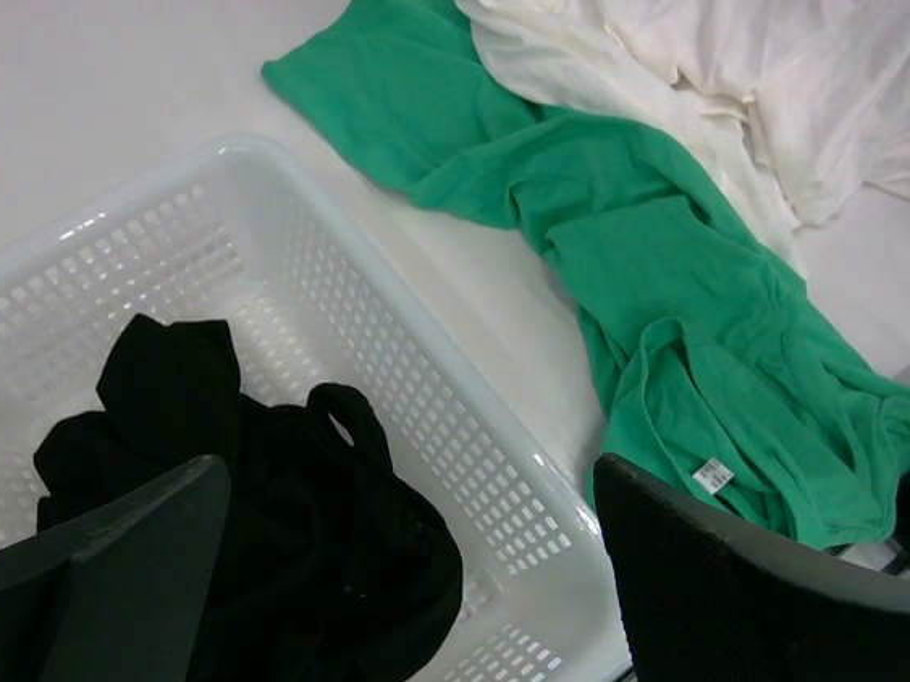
Only counting the approach direction, the white basket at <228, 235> is forward of the fingertip plane by 0.249 m.
Only counting the approach direction, the black garment at <337, 582> is forward of the fingertip plane by 0.052 m.
The lateral move that lines the hand up with the green garment at <718, 364> is 0.193 m to the right.
Along where the gripper points, the separation between its tips and the green garment at <718, 364> is 0.182 m.
